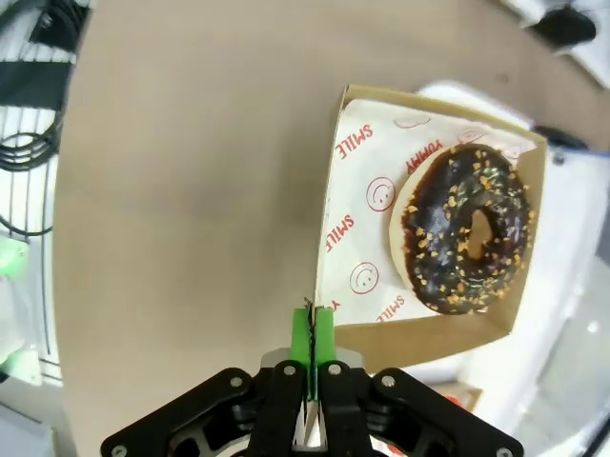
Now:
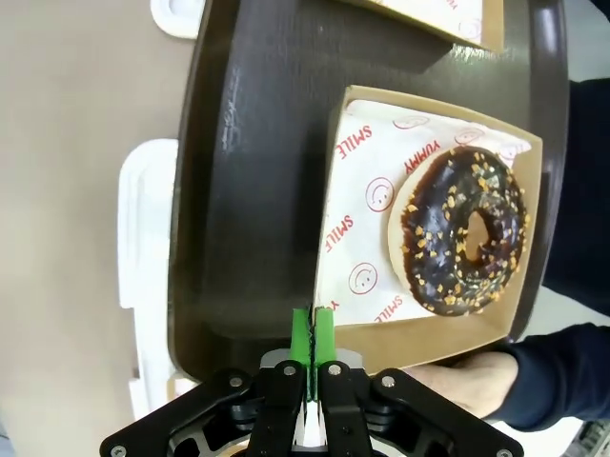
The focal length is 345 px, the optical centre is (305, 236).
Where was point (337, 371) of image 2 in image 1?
on the gripper
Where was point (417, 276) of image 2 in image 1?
moved
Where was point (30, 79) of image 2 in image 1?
out of view
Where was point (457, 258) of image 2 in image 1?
moved
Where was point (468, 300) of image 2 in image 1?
moved
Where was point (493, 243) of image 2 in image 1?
moved
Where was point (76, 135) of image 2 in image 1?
[321, 51]
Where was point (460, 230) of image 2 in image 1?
moved
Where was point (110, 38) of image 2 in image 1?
out of view
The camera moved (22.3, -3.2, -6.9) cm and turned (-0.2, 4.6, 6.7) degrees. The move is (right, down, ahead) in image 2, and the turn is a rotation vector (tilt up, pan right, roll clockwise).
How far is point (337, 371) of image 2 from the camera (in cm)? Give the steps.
In image 1: it moves with the camera, so can't triangulate
Estimated depth ≈ 10.2 cm
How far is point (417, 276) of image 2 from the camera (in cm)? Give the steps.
In image 1: it moved, so can't triangulate
Estimated depth ≈ 15.2 cm
